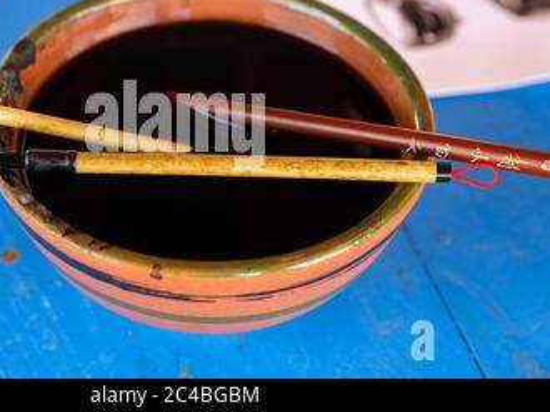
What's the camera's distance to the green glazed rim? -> 533 millimeters
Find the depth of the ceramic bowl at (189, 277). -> 531 millimeters
